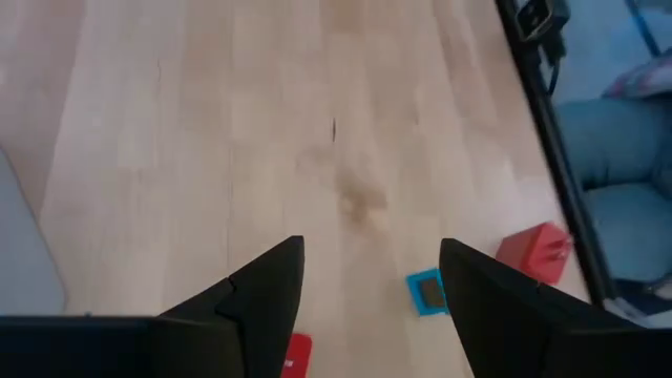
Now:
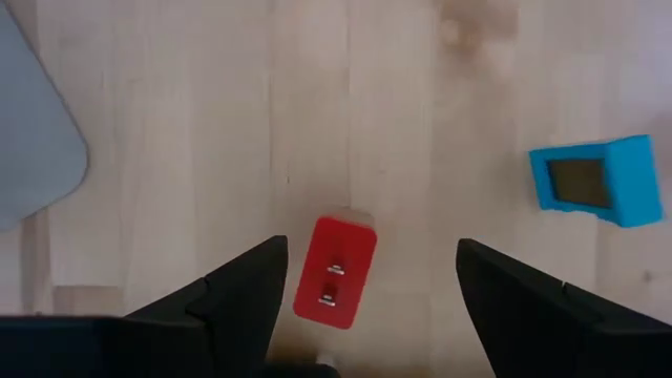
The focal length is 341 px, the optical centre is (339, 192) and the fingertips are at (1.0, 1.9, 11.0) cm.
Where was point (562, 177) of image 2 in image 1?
[425, 292]
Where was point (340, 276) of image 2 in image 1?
[289, 370]
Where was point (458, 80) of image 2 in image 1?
[355, 234]
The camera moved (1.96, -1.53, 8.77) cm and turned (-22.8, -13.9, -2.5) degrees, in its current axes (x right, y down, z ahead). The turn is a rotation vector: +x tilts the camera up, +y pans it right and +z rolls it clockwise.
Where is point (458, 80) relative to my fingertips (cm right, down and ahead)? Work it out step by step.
In image 1: (355, 234)
Lens distortion: small, but there's too little parallax to triangulate reliably
Estimated depth ≈ 19.2 cm
Right of the camera = (x - centre x) * depth / focal length = (458 - 339) * 19.2 / 341 = 6.7 cm
Down from the camera = (y - centre y) * depth / focal length = (80 - 192) * 19.2 / 341 = -6.3 cm
From the fingertips = (right, down, depth) - fingertips = (6.7, -6.3, 19.2) - (1.0, 1.9, 11.0) = (5.7, -8.2, 8.2) cm
Would closing now pinch that exact spot? no
